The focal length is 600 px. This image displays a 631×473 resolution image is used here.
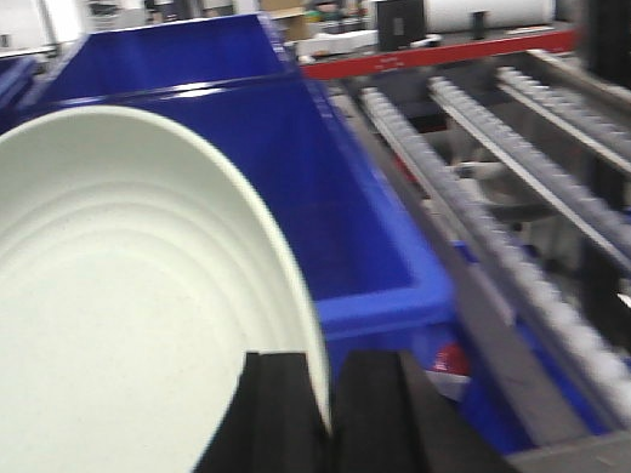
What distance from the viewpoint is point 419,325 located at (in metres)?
0.348

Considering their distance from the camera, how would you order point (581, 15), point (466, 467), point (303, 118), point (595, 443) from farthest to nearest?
point (581, 15)
point (303, 118)
point (595, 443)
point (466, 467)

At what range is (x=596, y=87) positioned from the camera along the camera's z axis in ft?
3.400

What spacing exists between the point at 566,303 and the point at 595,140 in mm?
424

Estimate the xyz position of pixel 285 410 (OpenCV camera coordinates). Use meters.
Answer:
(-0.005, 0.027, 0.094)

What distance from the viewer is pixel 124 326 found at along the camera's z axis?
162 millimetres

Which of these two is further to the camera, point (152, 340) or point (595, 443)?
point (595, 443)

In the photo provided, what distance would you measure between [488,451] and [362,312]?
10.18 inches

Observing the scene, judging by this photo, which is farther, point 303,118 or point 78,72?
point 78,72

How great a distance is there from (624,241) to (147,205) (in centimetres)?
72.1

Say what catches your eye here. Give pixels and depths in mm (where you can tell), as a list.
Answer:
- roller conveyor track (519, 255): 726 mm
- blue bin (354, 201)
- green plate (97, 347): 164 mm

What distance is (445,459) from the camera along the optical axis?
79mm

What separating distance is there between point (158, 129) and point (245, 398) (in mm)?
92

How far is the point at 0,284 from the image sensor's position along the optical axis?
0.176 meters

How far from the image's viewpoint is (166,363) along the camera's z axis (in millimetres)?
157

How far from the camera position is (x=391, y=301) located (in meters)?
0.348

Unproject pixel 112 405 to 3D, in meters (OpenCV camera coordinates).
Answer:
(-0.054, 0.045, 0.163)

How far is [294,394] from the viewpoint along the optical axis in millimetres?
99
